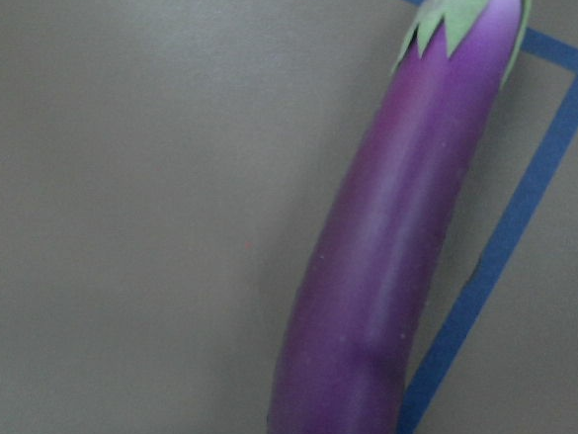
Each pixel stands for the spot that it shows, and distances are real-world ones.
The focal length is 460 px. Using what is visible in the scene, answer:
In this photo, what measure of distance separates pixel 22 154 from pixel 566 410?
24.3cm

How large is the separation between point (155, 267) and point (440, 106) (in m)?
0.12

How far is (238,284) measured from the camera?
0.606 ft

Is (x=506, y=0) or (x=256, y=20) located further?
(x=256, y=20)

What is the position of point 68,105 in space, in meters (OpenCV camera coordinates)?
(-0.096, -0.049, 0.201)

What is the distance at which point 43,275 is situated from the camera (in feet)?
0.63

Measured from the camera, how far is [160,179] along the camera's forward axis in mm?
193

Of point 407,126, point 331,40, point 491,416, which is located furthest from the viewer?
point 331,40

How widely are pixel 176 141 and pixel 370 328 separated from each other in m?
0.12

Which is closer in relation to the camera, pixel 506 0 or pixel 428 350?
pixel 506 0

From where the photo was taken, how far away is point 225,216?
188 millimetres

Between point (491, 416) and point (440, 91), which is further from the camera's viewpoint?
point (491, 416)

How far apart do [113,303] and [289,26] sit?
5.41 inches

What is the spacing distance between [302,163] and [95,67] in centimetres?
10.1

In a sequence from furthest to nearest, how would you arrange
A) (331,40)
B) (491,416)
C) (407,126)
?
(331,40) → (491,416) → (407,126)

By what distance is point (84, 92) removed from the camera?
20.1 centimetres

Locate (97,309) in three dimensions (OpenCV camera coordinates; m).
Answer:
(-0.079, 0.038, 0.189)

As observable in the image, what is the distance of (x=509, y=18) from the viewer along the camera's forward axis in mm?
144

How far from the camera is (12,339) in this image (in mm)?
192

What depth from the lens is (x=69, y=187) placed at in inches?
7.74

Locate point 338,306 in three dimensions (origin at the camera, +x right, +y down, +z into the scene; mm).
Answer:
(14, 26, 131)

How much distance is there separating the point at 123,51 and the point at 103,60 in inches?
0.39

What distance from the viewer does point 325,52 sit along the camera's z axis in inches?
7.54
